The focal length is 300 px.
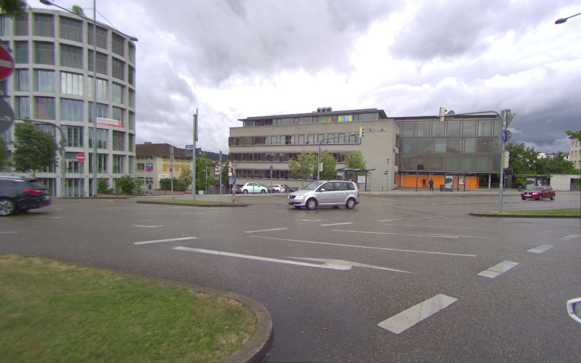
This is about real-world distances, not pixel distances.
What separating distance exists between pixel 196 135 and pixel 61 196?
7.44 m

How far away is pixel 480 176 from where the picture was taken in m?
70.6

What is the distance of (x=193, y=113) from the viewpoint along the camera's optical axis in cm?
1837

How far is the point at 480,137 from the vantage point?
57.3 metres

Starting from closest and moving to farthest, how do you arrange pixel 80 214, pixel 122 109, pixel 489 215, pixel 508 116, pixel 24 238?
1. pixel 24 238
2. pixel 80 214
3. pixel 489 215
4. pixel 508 116
5. pixel 122 109

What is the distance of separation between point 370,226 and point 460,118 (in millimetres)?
58488

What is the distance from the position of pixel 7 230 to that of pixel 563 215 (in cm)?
2212

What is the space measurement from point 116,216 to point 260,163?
162 feet

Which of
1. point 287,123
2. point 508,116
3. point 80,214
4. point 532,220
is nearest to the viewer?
point 80,214

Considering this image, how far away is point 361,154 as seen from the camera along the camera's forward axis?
41.8 m

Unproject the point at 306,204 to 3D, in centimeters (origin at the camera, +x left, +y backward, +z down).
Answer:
(-80, -1789, 120)

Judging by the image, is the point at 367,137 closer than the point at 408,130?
Yes

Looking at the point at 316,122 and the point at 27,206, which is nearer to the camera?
the point at 27,206

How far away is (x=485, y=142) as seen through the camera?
57063 mm

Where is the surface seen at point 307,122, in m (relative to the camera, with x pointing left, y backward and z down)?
(-2.81, -55.24, -10.91)

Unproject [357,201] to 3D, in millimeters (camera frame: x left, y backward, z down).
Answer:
(-3869, -17817, 993)

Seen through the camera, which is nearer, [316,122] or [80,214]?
[80,214]

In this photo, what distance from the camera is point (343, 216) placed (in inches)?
493

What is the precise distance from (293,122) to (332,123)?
7732 millimetres

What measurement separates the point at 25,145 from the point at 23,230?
24.3 meters

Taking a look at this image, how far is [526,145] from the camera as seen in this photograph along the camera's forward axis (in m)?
67.0

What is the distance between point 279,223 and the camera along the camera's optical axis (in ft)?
33.8

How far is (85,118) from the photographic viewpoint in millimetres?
43299
